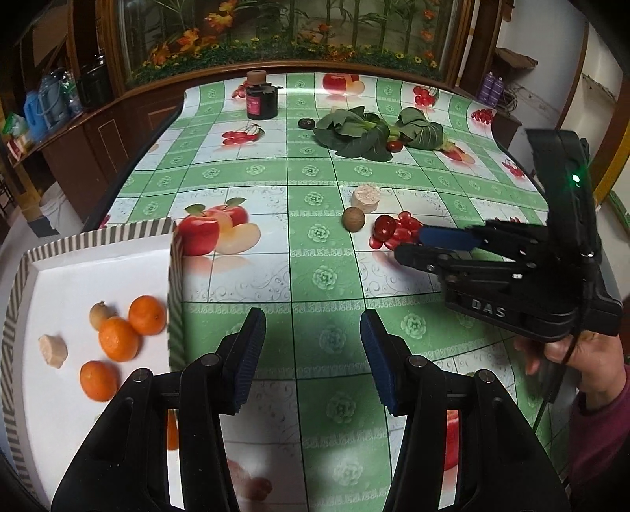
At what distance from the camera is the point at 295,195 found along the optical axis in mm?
257

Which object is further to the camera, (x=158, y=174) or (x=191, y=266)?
(x=158, y=174)

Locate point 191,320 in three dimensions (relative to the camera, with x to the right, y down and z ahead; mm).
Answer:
(-94, 49, 169)

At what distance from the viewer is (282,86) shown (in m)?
0.416

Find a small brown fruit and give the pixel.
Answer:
(99,314)

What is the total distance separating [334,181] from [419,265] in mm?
153

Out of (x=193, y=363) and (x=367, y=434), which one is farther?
(x=367, y=434)

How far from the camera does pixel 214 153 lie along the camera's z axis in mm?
304

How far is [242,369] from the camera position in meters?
0.079

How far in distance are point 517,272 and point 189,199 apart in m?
0.305

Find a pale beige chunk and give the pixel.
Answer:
(53, 350)

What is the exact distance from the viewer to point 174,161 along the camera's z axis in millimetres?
293

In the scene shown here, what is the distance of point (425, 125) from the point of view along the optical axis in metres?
0.337

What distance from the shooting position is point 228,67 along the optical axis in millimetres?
789

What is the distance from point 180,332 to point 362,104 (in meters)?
0.514

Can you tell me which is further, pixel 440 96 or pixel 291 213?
pixel 440 96

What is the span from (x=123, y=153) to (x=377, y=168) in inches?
54.39

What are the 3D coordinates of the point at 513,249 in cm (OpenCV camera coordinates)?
(15.6, -0.7, 14.0)

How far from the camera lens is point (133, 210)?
23.2 centimetres
